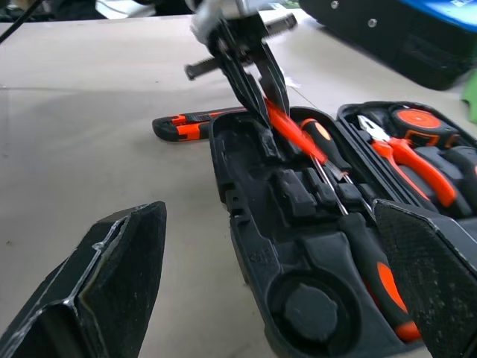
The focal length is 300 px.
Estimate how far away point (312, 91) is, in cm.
40.4
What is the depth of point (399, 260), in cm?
8.6
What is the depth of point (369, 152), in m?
0.279
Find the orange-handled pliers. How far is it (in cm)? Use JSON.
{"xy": [395, 149], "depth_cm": 29.3}
